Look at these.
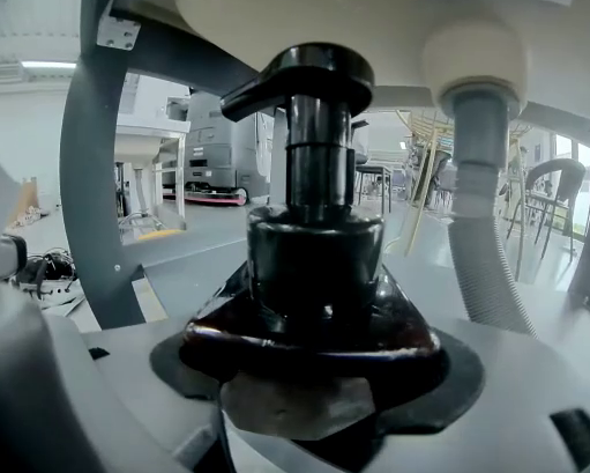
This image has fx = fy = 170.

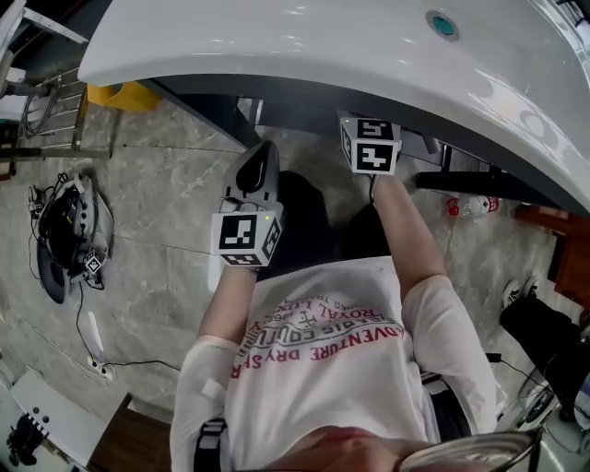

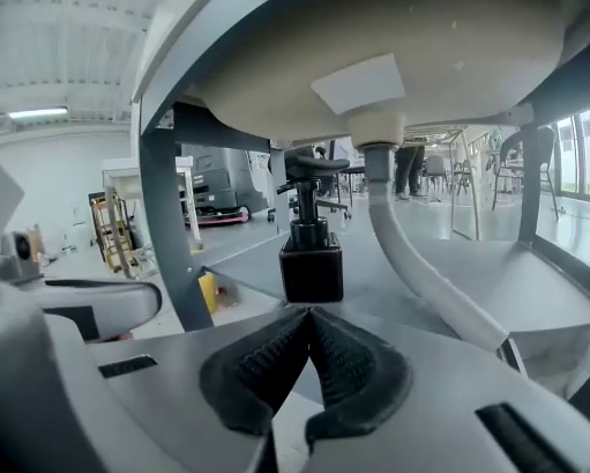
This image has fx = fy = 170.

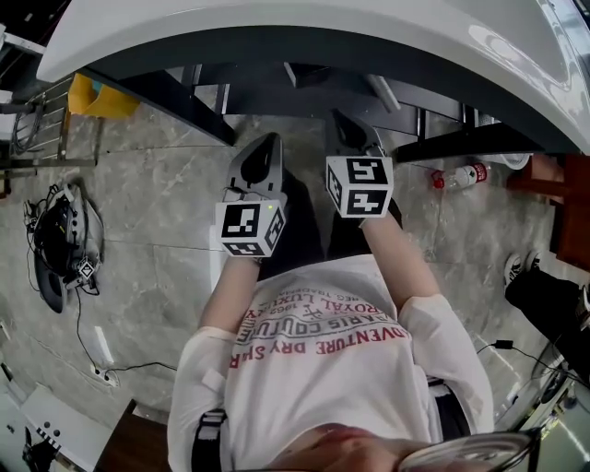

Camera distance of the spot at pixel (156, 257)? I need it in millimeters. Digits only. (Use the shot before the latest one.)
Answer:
258
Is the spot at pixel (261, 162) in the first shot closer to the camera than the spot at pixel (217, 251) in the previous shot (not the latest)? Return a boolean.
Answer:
False
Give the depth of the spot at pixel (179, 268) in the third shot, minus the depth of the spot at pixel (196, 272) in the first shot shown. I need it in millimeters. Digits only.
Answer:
99
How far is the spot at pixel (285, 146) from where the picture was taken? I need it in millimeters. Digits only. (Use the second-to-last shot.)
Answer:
470
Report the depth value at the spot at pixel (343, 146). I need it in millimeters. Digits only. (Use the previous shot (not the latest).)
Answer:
1482
